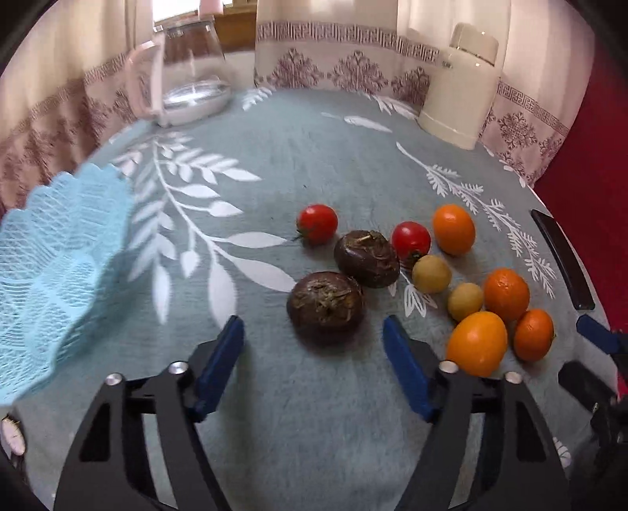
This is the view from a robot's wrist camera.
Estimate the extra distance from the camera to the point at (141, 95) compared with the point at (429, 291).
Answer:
9.4 centimetres
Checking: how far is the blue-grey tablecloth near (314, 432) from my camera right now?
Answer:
9.3 centimetres
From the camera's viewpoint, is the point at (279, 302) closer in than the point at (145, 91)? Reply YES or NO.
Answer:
YES
